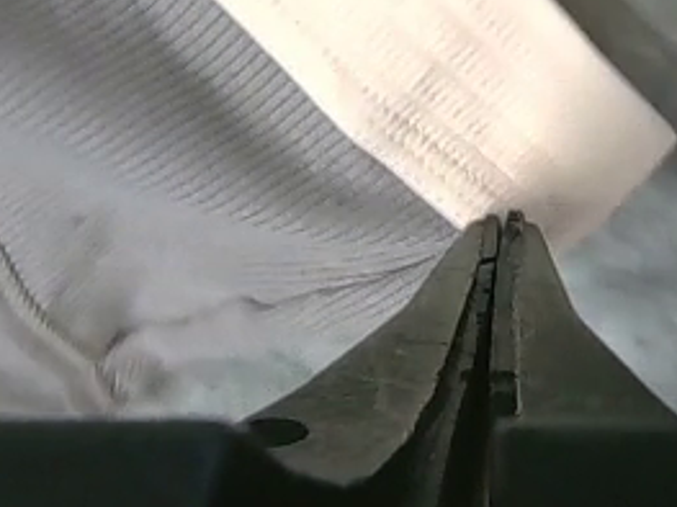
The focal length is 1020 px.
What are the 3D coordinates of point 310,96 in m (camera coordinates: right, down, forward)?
(-0.004, -0.025, 0.161)

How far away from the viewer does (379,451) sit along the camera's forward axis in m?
0.071

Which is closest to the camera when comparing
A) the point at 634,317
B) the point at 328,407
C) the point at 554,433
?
the point at 554,433

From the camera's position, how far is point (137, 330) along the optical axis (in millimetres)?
226

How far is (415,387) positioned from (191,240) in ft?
0.370

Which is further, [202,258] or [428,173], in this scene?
[202,258]

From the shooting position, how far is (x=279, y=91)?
16.4 cm

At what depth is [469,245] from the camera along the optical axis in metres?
0.131

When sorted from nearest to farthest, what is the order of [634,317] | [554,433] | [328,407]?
[554,433] < [328,407] < [634,317]

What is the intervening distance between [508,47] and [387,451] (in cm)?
9.0

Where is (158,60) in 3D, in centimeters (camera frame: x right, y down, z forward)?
(-2.9, -3.1, 16.9)

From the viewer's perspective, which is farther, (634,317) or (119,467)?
(634,317)

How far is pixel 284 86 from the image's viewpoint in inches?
6.41

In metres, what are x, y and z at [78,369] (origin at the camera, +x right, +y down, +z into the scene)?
(-0.055, 0.024, 0.238)

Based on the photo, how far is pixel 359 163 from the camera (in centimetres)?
16.7

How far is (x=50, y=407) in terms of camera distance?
0.825 feet

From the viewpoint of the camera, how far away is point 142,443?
3.7 centimetres

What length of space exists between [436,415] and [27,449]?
0.048m

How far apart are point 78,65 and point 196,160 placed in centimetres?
2.5

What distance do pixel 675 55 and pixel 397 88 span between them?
1.71 inches

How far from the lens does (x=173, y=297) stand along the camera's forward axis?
213 millimetres

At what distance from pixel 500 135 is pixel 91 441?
0.402 ft

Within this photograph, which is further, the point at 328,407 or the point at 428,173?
the point at 428,173
